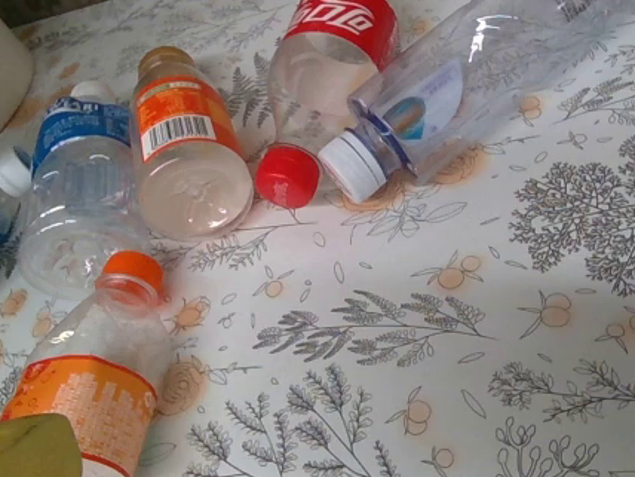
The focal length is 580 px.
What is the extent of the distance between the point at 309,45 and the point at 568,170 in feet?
0.47

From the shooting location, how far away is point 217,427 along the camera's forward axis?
0.26 meters

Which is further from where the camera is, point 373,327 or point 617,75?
point 617,75

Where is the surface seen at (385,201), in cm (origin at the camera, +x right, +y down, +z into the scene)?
(3.5, -1.9, 29.5)

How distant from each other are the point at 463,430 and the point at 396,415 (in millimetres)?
27

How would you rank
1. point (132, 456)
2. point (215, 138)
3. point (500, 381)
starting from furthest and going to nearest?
1. point (215, 138)
2. point (132, 456)
3. point (500, 381)

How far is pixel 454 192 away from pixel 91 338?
17.9cm

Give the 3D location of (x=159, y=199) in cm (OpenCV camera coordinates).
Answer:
(-7.8, -1.9, 29.2)

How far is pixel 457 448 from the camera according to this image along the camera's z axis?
214 millimetres

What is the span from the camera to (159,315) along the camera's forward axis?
300mm

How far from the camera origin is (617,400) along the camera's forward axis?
0.20m

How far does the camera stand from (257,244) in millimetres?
314

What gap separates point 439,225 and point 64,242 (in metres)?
0.19

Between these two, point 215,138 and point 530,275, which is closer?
point 530,275

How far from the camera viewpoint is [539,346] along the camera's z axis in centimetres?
22.2

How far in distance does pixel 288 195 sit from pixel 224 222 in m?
0.05

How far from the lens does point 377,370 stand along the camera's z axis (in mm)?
246

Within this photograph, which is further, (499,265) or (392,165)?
(392,165)

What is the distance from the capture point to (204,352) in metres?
0.29

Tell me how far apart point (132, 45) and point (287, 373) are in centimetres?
36.8

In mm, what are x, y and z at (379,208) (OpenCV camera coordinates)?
(32, -15, 294)

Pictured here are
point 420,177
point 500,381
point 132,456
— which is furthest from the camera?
point 420,177

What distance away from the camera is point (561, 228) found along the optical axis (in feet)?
0.81
